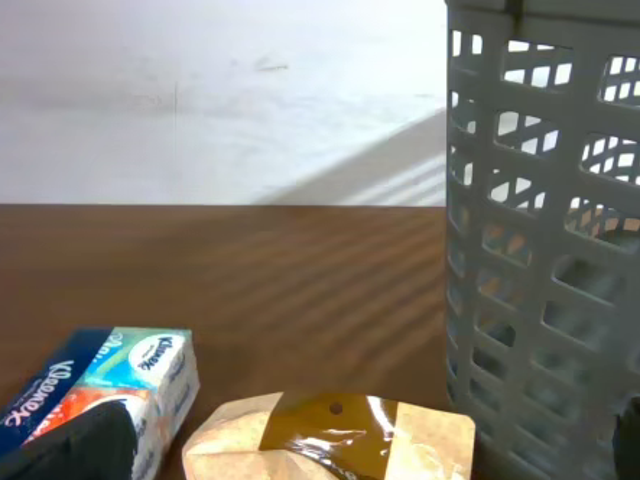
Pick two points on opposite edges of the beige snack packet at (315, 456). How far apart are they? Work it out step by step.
Physical size ≈ 14.5 cm
Edge pixels: (184, 456), (471, 456)
Size in the image = 471 − 184 = 287 px
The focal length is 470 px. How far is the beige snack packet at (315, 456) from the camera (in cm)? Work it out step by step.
Depth = focal length × physical size ÷ size in the image = 470 × 14.5 ÷ 287 = 23.7 cm
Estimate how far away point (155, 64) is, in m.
0.516
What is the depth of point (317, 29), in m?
0.522
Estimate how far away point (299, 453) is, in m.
0.232
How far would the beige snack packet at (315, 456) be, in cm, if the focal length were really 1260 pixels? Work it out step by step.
Depth = focal length × physical size ÷ size in the image = 1260 × 14.5 ÷ 287 = 63.7 cm
